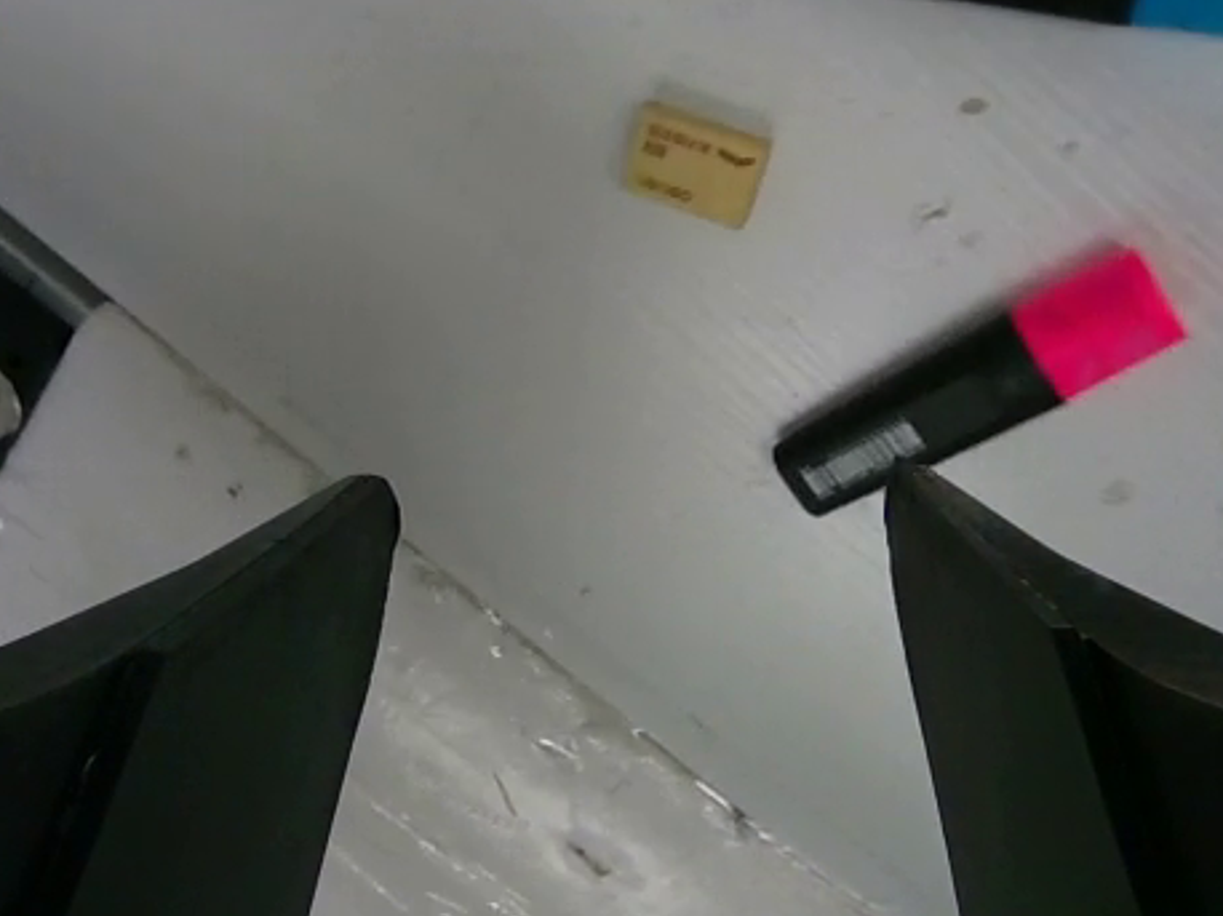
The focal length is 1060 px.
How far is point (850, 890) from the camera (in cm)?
34.4
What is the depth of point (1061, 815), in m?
0.082
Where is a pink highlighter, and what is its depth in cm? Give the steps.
Position in the image: (1072, 335)
Opposite edges: (788, 487), (1157, 289)
Span in pixels = sqrt((1157 - 788)^2 + (487 - 289)^2) = 419 px
Real span ≈ 10.3 cm
Depth = focal length * real span / span in pixels = 1060 * 10.3 / 419 = 26.1 cm
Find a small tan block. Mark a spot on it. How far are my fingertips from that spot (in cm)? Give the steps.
Where the fingertips would meet: pixel (638, 491), depth ≈ 14.9 cm
Small tan block: pixel (690, 161), depth ≈ 25.4 cm
Forward = object depth - fingertip depth = 25.4 - 14.9 = 10.5 cm
Right of the fingertips ≈ 0.9 cm
Down from the fingertips ≈ -6.5 cm
Total distance = sqrt(forward^2 + right^2 + down^2) = sqrt(10.5^2 + 0.9^2 + (-6.5)^2) = 12.4 cm
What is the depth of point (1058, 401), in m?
0.255
